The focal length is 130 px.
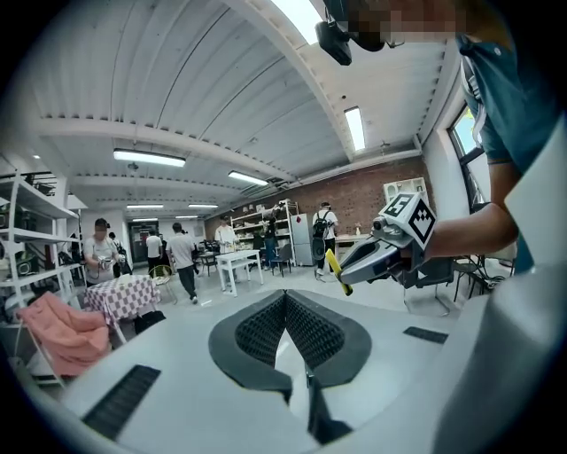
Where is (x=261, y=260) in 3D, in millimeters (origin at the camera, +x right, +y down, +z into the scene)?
(-977, 1500, 5454)

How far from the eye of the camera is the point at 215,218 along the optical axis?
286.21 inches

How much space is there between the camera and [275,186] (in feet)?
17.066

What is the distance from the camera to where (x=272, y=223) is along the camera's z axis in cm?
505.2

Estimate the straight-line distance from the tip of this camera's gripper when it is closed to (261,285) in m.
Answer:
3.724

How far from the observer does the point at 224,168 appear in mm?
3762

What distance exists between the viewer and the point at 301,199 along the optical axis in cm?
527.0

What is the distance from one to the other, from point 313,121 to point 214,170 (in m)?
3.153

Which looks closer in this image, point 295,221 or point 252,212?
point 295,221

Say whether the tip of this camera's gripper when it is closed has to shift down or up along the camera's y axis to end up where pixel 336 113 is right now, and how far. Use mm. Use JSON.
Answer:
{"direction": "up", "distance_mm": 2290}

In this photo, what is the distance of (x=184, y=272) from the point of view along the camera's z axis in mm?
2530

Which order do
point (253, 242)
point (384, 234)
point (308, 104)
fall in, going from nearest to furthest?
point (384, 234)
point (308, 104)
point (253, 242)

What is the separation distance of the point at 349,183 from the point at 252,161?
323.2cm

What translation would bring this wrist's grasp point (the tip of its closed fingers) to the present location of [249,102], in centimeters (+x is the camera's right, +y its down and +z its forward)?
(-59.3, -206.3, 158.6)

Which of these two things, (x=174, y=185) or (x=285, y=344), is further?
(x=174, y=185)

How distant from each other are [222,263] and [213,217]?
5.007 m

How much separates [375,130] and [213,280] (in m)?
6.474

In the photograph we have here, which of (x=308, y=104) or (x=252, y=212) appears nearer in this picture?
(x=308, y=104)

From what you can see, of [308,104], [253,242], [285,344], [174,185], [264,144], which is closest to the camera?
[285,344]

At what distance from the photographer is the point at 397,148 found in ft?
10.573

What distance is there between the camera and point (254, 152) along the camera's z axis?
3253mm

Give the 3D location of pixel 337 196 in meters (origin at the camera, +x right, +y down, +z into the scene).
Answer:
(1.854, -1.008, 4.520)

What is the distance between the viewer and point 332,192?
4599mm

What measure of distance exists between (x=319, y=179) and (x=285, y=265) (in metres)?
3.454

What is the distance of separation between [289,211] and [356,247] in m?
5.017

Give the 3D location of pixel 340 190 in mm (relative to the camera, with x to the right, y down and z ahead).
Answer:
(1958, -1216, 4424)

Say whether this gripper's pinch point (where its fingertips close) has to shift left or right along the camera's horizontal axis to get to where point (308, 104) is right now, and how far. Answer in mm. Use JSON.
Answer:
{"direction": "right", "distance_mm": 416}
